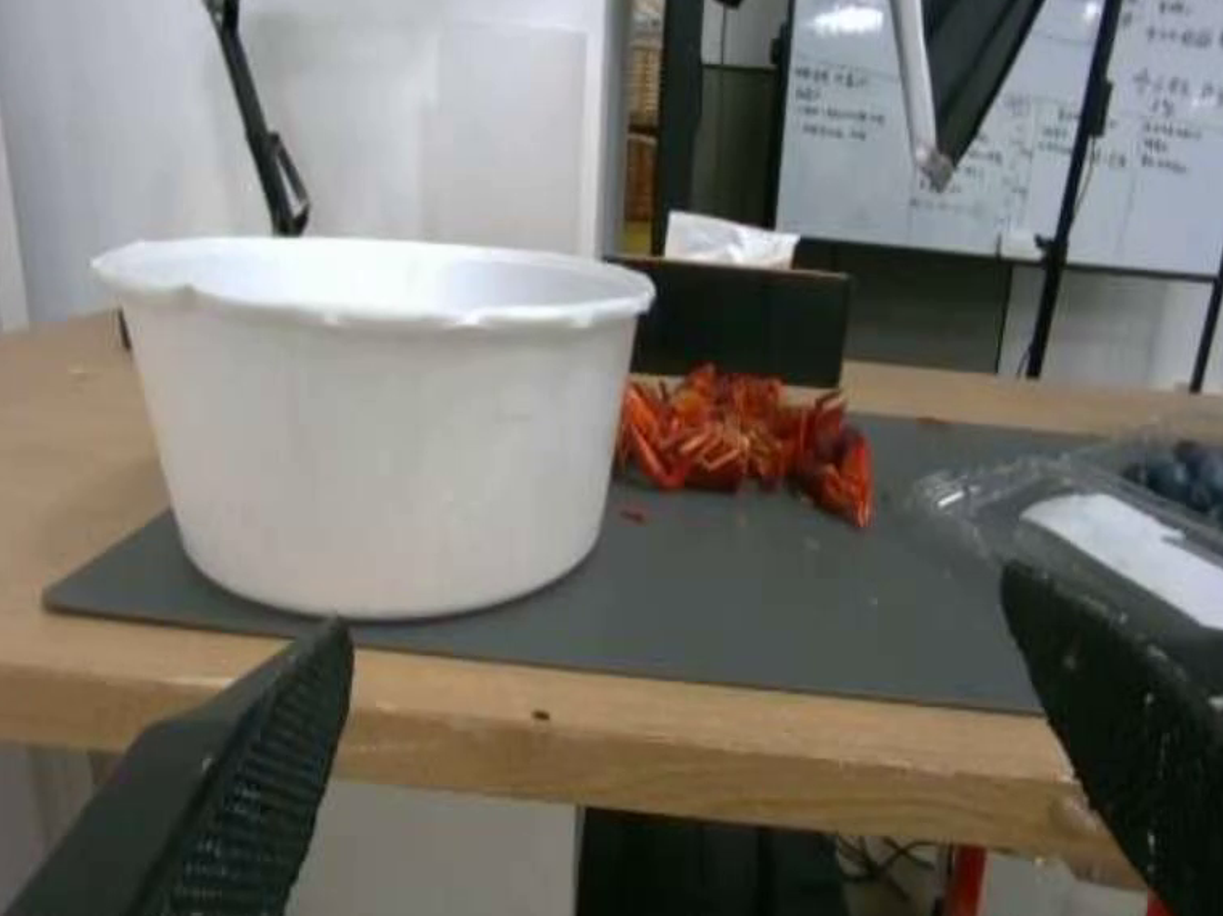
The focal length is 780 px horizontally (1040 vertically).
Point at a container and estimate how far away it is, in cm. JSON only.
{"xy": [384, 417], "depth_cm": 25.7}
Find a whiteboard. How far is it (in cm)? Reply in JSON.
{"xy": [1194, 36], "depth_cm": 227.7}
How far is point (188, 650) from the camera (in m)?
0.271
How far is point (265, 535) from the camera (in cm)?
27.6
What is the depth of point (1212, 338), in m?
2.507
